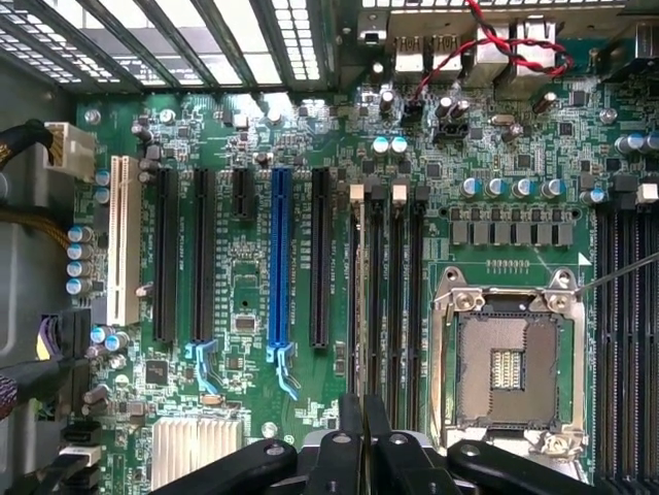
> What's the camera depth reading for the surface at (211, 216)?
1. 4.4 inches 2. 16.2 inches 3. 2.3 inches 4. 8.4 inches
4
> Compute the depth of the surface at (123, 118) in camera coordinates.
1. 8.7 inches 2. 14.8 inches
1
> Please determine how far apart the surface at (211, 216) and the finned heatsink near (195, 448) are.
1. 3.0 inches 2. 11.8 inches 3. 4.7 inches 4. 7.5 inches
3
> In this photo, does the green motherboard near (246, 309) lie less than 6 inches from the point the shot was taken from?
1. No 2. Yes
1
